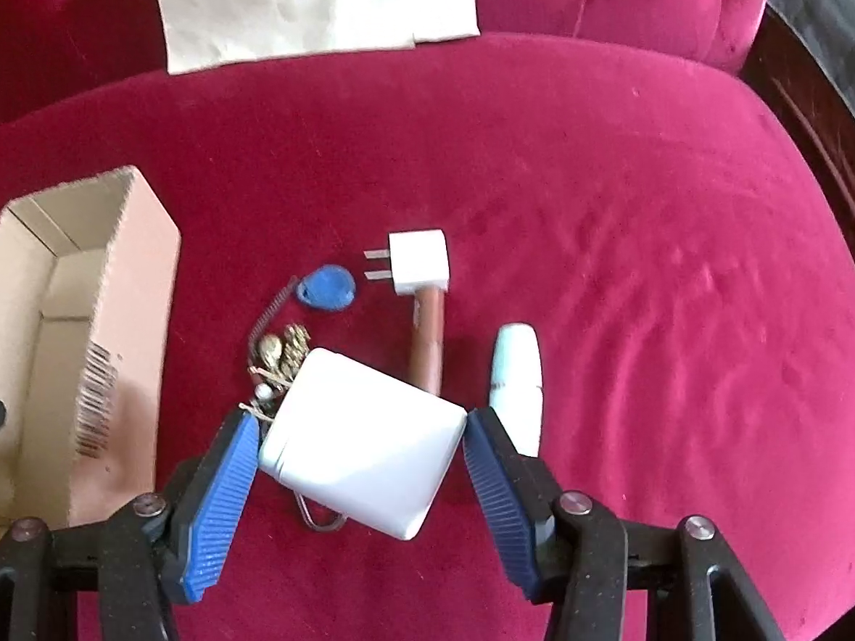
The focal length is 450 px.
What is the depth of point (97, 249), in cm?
27.4
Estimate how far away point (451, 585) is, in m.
0.186
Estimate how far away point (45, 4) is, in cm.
31.8
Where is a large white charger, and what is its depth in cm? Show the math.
Position in the image: (357, 441)
Edges: (281, 406), (442, 479)
Size in pixels = √((442 − 281)² + (479 − 406)²) = 177 px
Actual size ≈ 5.0 cm
Distance = focal length × actual size / size in pixels = 450 × 5.0 / 177 = 12.7 cm
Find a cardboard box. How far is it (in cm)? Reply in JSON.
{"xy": [67, 317], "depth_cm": 25.5}
